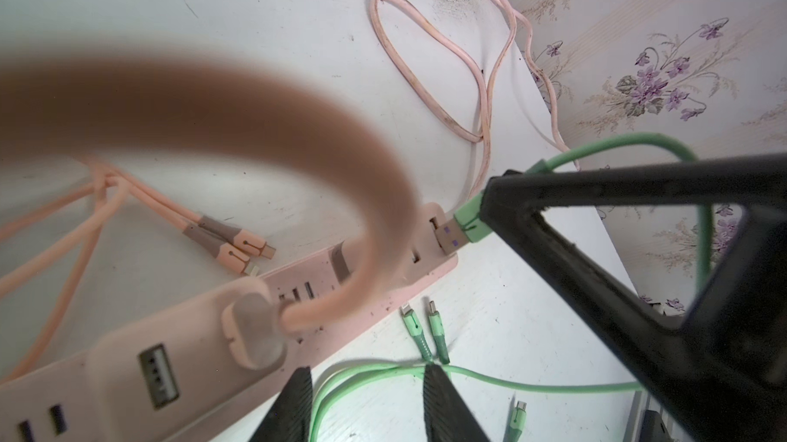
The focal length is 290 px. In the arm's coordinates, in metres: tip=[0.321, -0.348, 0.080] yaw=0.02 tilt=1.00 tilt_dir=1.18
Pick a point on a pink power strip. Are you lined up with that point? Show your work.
Pink power strip: pixel (74, 420)
Spot straight below the gripper: (298, 370)
Error right in the picture ~ -0.078 m
Error up in the picture ~ -0.009 m
Picture right, in the arm's axes = (cos(yaw), sin(yaw)) = (cos(0.02), sin(0.02)) = (1.000, 0.020)
Picture up, in the arm's axes = (-sin(yaw), cos(yaw)) = (-0.020, 1.000)
Move = error right * picture right + error up * picture up = -0.078 * (1.000, 0.020) + (-0.009) * (-0.020, 1.000) = (-0.078, -0.011) m
Goal = tip + move = (0.321, -0.348) + (-0.078, -0.011) = (0.243, -0.359) m
Distance to move = sqrt((-0.078)**2 + (-0.011)**2) = 0.079 m
Lined up (within 0.02 m)? 0.079 >= 0.02, so no
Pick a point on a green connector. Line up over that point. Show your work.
Green connector: pixel (436, 326)
Spot straight below the gripper: (298, 370)
Error right in the picture ~ 0.094 m
Error up in the picture ~ 0.023 m
Picture right, in the arm's axes = (cos(yaw), sin(yaw)) = (cos(0.02), sin(0.02)) = (1.000, 0.020)
Picture up, in the arm's axes = (-sin(yaw), cos(yaw)) = (-0.020, 1.000)
Move = error right * picture right + error up * picture up = 0.094 * (1.000, 0.020) + 0.023 * (-0.020, 1.000) = (0.094, 0.025) m
Goal = tip + move = (0.321, -0.348) + (0.094, 0.025) = (0.415, -0.323) m
Distance to move = sqrt(0.094**2 + 0.025**2) = 0.097 m
Lined up already (within 0.02 m)? 0.097 >= 0.02, so no
